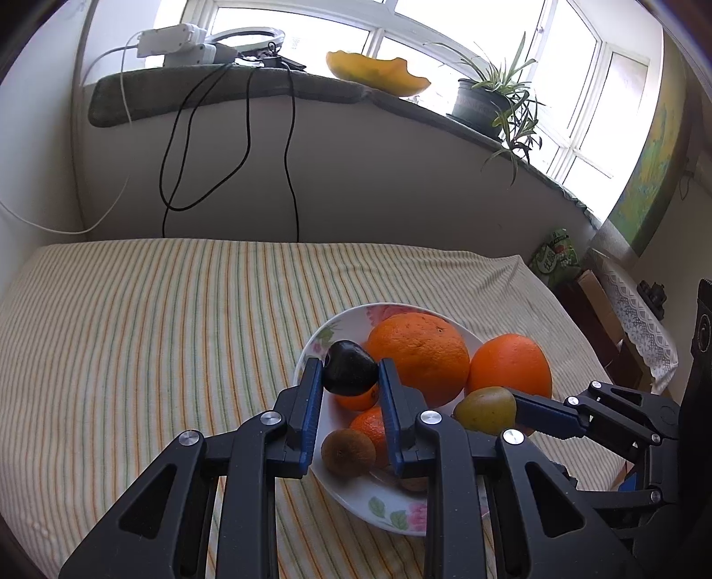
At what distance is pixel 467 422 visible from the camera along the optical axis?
4.22 inches

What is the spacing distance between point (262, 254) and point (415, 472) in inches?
9.97

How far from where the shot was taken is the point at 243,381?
0.173m

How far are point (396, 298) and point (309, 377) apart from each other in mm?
195

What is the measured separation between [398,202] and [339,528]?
0.483 meters

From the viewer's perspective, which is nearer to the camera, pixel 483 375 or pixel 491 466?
pixel 491 466

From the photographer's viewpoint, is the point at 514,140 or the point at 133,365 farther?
the point at 514,140

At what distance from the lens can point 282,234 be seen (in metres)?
0.456

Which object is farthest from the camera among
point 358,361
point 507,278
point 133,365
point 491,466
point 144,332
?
point 507,278

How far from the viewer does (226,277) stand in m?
0.235

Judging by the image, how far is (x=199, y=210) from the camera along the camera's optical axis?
35.4cm

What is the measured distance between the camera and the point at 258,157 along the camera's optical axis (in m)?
0.338

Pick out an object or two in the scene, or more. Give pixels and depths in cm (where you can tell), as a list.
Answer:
- brown kiwi [348,451]: 11.3 cm
- power strip [169,40]
- yellow dish [378,74]: 31.1 cm
- flowered plate [378,508]: 10.9 cm
- potted plant [494,106]: 37.3 cm
- striped cloth [155,329]: 17.4 cm

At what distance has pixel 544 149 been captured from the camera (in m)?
1.360

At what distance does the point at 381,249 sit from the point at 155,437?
0.313 m

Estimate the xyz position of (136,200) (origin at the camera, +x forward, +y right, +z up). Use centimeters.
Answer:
(29.7, -32.0, 14.2)

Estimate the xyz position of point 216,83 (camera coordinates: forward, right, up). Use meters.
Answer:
(0.246, -0.178, 0.279)

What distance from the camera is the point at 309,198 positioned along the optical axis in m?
0.421
